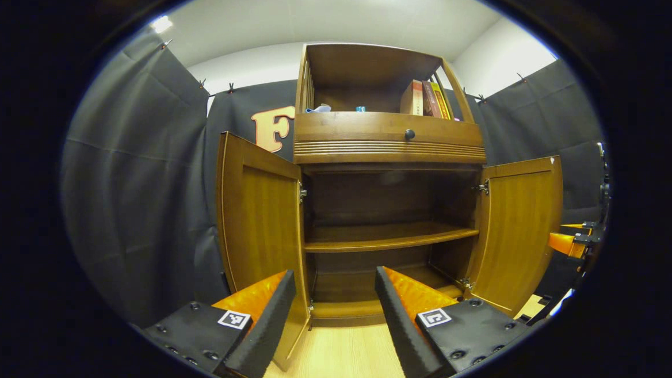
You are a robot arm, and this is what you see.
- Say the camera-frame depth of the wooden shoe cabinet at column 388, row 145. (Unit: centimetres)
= 44.8
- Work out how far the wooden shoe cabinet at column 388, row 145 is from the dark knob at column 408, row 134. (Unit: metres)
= 0.066
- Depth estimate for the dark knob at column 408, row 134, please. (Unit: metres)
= 0.434
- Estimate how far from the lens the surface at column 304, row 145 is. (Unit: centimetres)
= 44.6
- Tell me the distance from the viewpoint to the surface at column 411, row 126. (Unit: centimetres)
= 45.3
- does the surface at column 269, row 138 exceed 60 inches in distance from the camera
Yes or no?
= no
